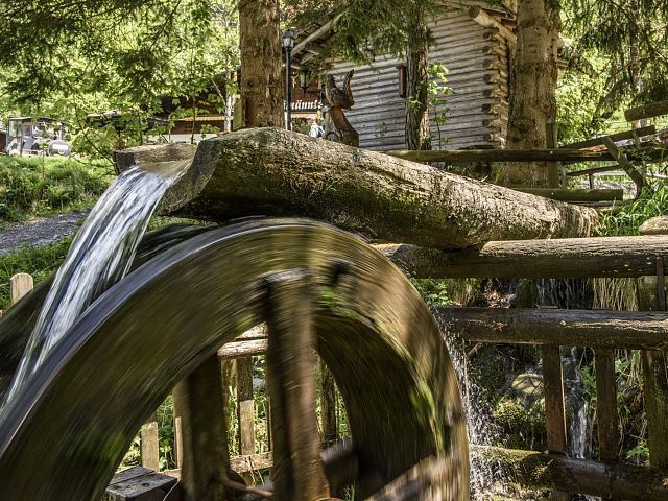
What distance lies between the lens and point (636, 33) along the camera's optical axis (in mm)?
8102

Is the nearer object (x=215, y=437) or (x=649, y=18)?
(x=215, y=437)

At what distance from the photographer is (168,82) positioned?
338 inches

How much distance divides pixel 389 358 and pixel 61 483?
130 cm

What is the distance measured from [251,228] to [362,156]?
597 mm

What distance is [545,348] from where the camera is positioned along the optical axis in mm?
3570

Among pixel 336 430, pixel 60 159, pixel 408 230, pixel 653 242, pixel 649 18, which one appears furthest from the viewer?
pixel 60 159

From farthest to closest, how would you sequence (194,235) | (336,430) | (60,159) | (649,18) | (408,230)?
1. (60,159)
2. (649,18)
3. (336,430)
4. (408,230)
5. (194,235)

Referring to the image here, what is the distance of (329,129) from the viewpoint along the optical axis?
11.8 m

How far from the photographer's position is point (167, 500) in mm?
2293

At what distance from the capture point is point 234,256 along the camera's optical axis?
1934 millimetres

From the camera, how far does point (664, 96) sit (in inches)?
328

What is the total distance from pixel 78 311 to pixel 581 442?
4329 millimetres

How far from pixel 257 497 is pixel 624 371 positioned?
4013mm

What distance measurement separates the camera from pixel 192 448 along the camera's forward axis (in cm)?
237

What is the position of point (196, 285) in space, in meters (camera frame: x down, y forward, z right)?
(0.09, 1.85, -0.35)

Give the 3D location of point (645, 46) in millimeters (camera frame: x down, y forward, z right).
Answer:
(-2325, 8211, 3550)

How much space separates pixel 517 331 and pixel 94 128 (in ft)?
24.5

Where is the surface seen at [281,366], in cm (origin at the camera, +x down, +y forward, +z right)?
(34, 211, -15)

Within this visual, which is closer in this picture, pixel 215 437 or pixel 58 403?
pixel 58 403

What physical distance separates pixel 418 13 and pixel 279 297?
22.8 ft

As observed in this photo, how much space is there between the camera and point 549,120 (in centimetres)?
752
